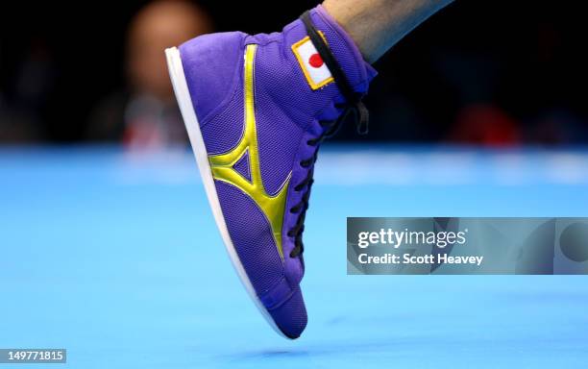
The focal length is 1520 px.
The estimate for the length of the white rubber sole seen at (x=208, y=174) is 0.28 m.
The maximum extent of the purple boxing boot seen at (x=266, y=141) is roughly 0.26 m.
